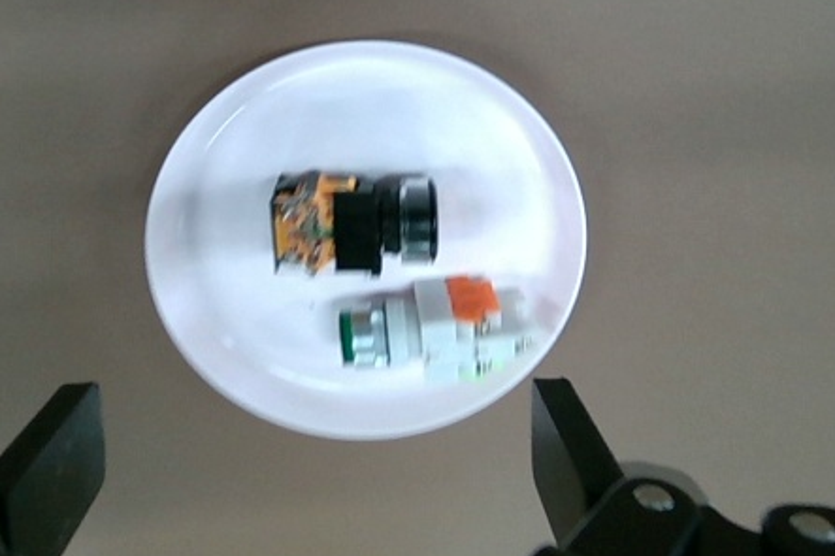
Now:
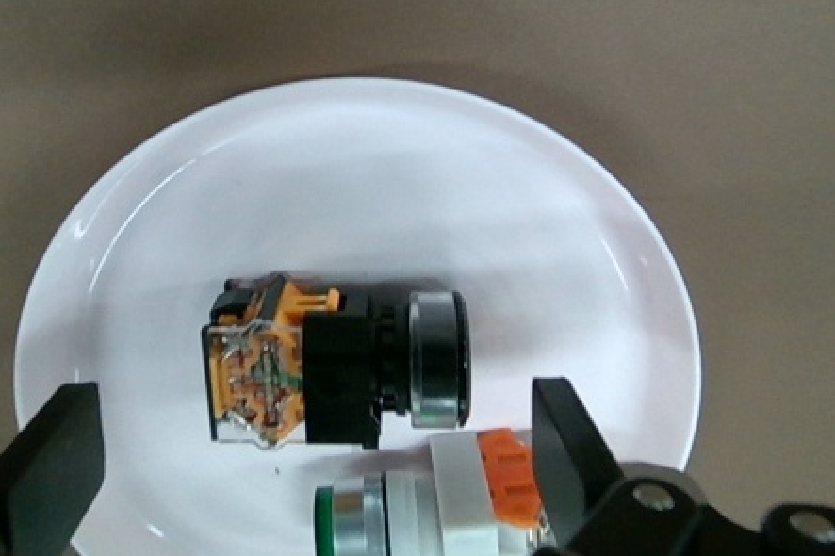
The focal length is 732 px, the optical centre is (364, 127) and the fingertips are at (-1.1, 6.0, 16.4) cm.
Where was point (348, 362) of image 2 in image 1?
[362, 220]
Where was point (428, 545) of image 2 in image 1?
[413, 340]
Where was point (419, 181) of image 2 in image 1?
[407, 107]
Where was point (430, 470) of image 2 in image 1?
[414, 299]
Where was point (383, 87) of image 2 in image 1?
[384, 48]
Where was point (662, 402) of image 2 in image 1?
[564, 254]
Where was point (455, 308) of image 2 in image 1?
[429, 190]
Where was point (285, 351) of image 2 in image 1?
[322, 214]
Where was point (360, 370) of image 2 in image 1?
[370, 225]
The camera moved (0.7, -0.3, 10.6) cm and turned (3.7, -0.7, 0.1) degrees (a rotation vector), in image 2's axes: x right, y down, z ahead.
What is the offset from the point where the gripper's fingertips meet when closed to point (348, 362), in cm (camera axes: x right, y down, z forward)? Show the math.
In image 1: (362, 220)
Lens distortion: small
Corrected for the turn = (362, 220) rotated by (-3.7, 0.7, -0.1) degrees = (371, 269)
Parallax in y = 269 - 362 = -93 px
Pixels from centre = 269 - 127 = 142 px
Depth = (focal length · move down - pixels from centre · move ahead) / parallax = (732 · (-0.3) - 142 · 10.6) / (-93) = (-219.6 - 1505.2) / (-93) = -1724.8 / (-93) = 18.5 cm
Right of the camera = (x - centre x) · depth / focal length = (348 - 364) · 18.5 / 732 = -0.4 cm
Down from the camera = (y - centre y) · depth / focal length = (362 - 127) · 18.5 / 732 = 5.9 cm
Offset = (right, down, depth) - fingertips = (-0.4, 5.9, 18.5) - (-1.1, 6.0, 16.4) = (0.7, -0.1, 2.1) cm
Between the fingers? no
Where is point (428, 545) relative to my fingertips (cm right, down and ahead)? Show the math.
In image 1: (413, 340)
Lens distortion: small
Corrected for the turn = (413, 340) rotated by (-3.7, 0.7, -0.1) degrees = (424, 392)
Parallax in y = 392 - 545 = -153 px
Pixels from centre = 392 - 127 = 265 px
Depth = (focal length · move down - pixels from centre · move ahead) / parallax = (732 · (-0.3) - 265 · 10.6) / (-153) = (-219.6 - 2809) / (-153) = -3028.6 / (-153) = 19.8 cm
Right of the camera = (x - centre x) · depth / focal length = (428 - 364) · 19.8 / 732 = 1.7 cm
Down from the camera = (y - centre y) · depth / focal length = (545 - 127) · 19.8 / 732 = 11.3 cm
Offset = (right, down, depth) - fingertips = (1.7, 11.3, 19.8) - (-1.1, 6.0, 16.4) = (2.8, 5.3, 3.4) cm
Between the fingers? no
